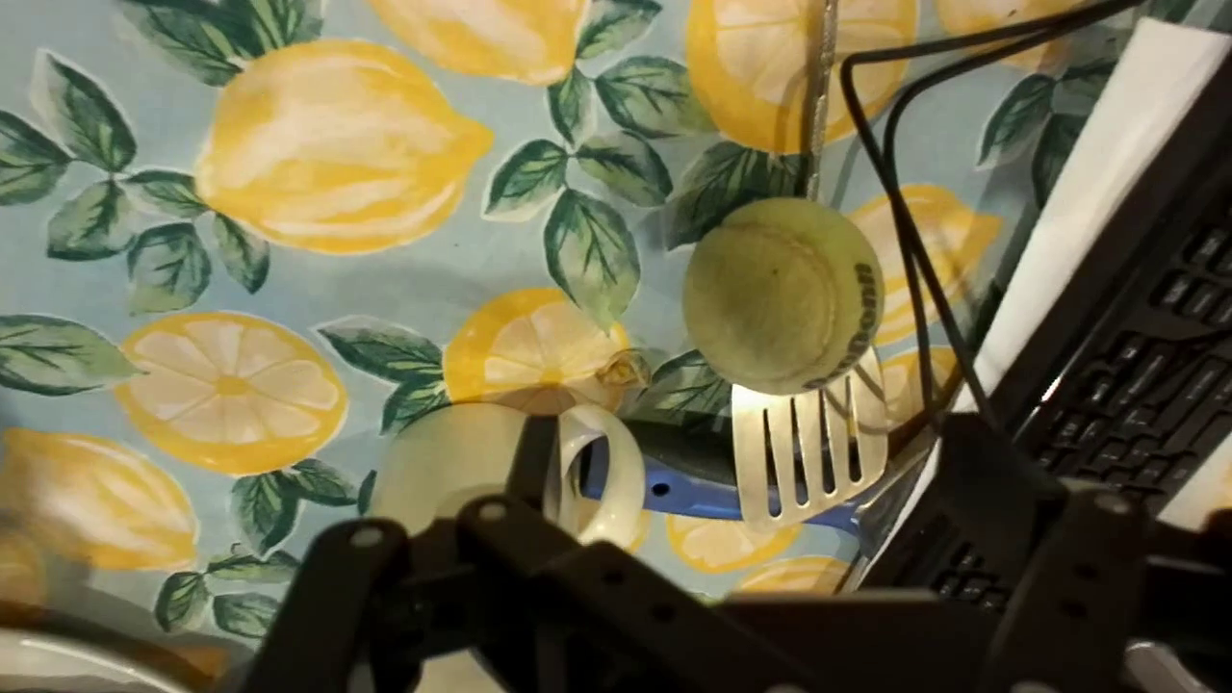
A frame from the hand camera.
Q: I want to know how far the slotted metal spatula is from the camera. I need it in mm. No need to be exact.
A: 291
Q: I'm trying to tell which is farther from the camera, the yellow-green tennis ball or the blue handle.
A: blue handle
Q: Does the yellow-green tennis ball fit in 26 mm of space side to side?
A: no
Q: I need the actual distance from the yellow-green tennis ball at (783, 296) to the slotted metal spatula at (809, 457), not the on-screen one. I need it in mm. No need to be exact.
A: 108
